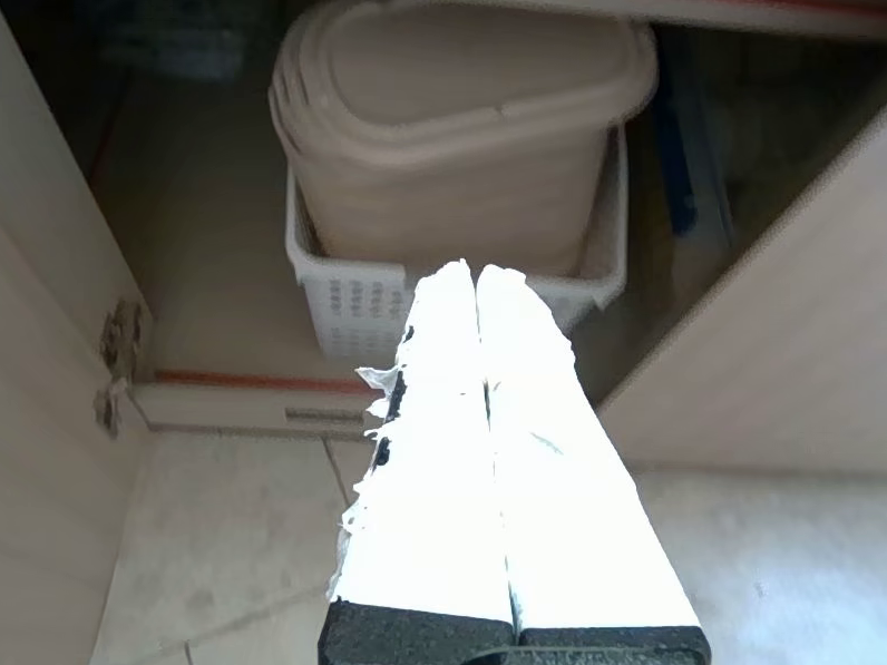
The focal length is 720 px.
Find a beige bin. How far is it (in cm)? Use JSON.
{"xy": [449, 106], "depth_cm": 44.8}
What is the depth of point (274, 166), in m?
0.810
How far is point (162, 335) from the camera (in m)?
0.706
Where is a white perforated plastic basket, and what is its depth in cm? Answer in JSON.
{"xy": [360, 292], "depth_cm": 57.1}
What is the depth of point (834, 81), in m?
0.634
